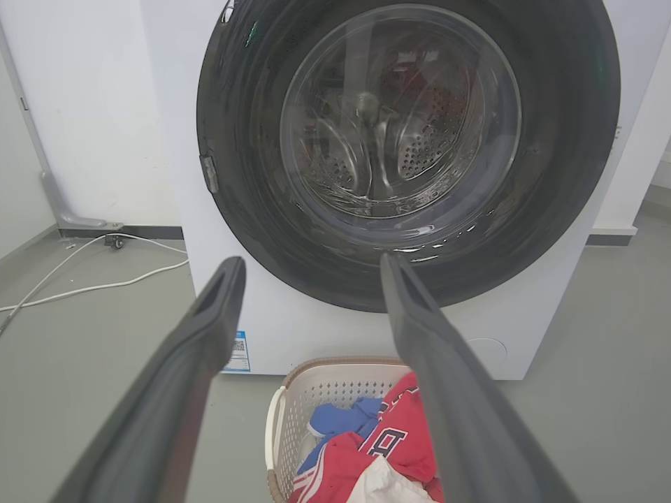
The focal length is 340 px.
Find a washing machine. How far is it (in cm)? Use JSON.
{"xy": [388, 126], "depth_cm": 47.1}
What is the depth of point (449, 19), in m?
0.367
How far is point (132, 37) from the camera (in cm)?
87.5
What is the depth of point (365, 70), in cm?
42.4
